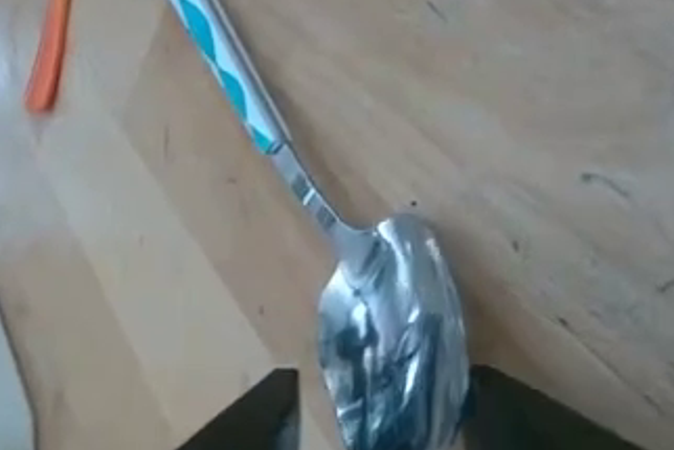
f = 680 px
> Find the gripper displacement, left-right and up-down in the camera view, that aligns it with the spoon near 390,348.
0.3 centimetres right and 0.7 centimetres up
